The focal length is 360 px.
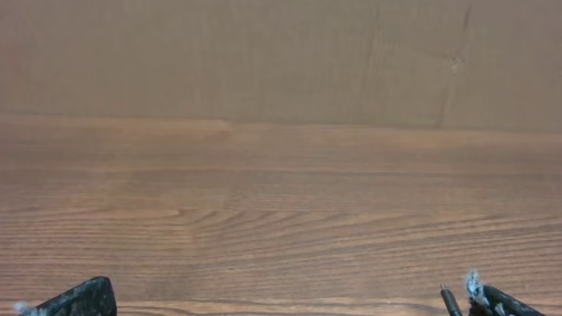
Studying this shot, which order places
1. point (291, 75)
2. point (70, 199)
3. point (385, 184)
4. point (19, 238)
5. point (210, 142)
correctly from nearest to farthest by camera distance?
1. point (19, 238)
2. point (70, 199)
3. point (385, 184)
4. point (210, 142)
5. point (291, 75)

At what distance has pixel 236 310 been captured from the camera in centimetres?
28.6

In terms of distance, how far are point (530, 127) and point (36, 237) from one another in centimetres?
75.7

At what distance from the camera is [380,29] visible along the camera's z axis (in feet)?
1.841

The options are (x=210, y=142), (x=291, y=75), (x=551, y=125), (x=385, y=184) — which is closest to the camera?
(x=385, y=184)

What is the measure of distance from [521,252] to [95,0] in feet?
2.077

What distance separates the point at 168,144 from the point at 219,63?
0.501ft

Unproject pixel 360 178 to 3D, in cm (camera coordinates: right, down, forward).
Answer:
(10.5, 2.6, 47.0)

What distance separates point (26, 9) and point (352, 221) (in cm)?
55.0

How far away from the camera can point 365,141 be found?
1.872 ft

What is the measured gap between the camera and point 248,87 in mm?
599

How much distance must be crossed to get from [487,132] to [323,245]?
0.439 metres

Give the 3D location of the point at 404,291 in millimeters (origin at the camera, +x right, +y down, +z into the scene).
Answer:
(107, 116, 305)

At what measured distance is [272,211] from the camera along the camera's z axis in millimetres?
402

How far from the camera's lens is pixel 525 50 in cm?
57.6

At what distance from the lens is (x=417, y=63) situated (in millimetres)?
584

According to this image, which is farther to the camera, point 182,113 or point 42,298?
point 182,113

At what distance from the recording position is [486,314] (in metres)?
0.084

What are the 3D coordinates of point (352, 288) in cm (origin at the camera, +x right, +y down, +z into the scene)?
(6.3, 11.3, 30.8)

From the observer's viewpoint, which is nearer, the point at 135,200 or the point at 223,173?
the point at 135,200

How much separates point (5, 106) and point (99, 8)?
238 mm

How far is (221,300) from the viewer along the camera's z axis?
0.293 metres

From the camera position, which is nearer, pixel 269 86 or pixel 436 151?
pixel 436 151
